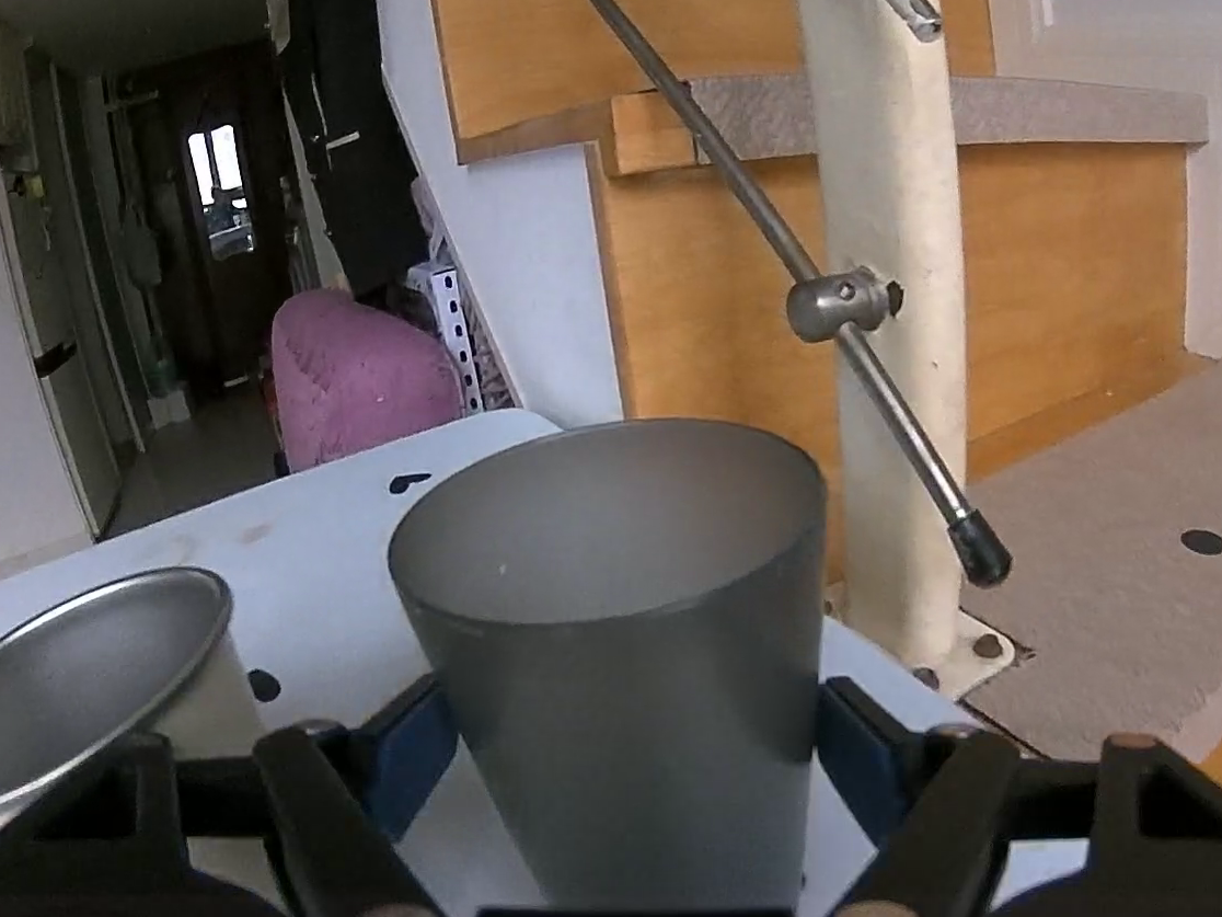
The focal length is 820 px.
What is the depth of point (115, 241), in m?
3.336
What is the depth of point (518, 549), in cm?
11.9
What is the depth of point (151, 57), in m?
3.114
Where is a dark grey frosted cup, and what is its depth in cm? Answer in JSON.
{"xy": [670, 755], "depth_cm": 10.7}
